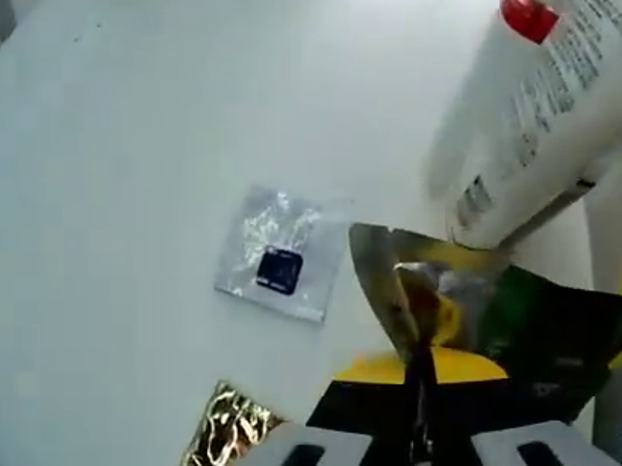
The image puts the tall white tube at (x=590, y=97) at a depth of 5.0 centimetres.
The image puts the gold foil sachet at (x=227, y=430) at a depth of 13.9 centimetres.
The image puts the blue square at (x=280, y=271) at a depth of 17.1 centimetres.
